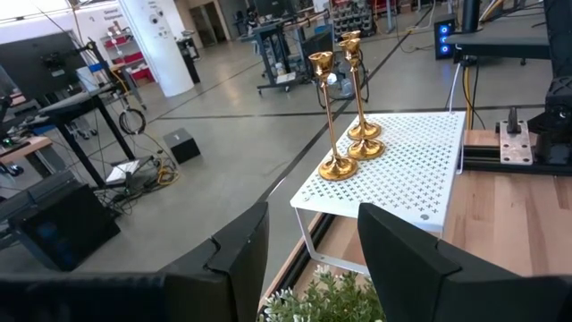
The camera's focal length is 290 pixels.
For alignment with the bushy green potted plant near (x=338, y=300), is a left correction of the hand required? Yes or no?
No.

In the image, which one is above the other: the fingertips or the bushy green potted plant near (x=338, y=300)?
The fingertips.

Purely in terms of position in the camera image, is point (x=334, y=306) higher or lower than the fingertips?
Lower.

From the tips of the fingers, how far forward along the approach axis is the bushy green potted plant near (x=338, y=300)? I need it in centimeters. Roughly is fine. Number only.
12

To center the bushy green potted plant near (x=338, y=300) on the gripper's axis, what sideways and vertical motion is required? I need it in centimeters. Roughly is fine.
4 to the right and 16 down

